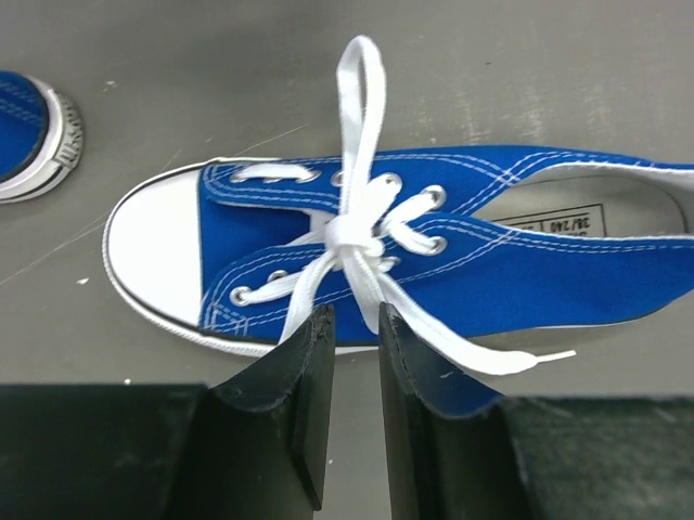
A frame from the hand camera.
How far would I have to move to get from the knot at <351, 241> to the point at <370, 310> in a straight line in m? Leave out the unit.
0.030
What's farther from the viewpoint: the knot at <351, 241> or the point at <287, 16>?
point at <287, 16>
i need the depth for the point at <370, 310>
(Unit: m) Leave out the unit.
0.151
